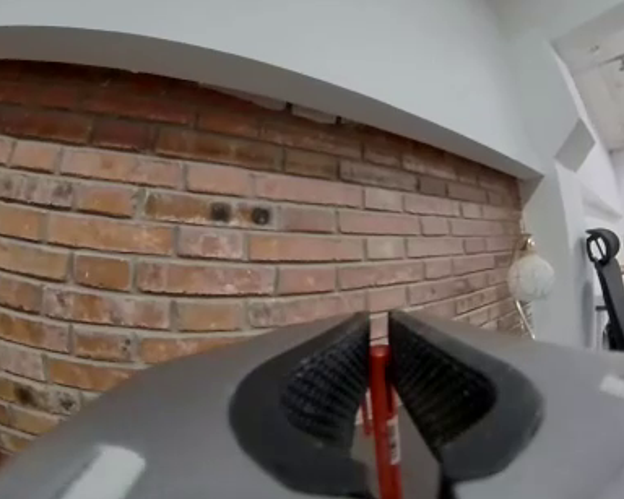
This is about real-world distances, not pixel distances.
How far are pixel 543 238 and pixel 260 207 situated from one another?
108.0 centimetres

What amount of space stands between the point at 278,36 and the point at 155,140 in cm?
28.7

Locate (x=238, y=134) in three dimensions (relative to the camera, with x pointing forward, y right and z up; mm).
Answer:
(443, -151, 216)

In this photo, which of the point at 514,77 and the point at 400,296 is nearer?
the point at 400,296

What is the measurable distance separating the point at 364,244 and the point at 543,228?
0.852 metres

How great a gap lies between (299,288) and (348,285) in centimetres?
10.5

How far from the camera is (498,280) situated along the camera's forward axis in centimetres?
71.5

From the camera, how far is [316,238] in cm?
49.5

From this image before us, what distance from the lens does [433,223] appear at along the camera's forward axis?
61.1 cm

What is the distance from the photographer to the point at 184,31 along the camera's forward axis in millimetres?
278

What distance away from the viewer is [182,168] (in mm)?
411

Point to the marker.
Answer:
[381,442]

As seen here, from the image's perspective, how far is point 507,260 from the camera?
29.42 inches

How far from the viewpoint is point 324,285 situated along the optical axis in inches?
19.57

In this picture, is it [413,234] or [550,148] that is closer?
[413,234]

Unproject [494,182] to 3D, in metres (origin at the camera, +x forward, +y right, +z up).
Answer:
(0.750, 0.703, 0.236)

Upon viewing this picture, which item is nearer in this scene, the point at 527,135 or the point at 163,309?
the point at 163,309

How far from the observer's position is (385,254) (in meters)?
0.552
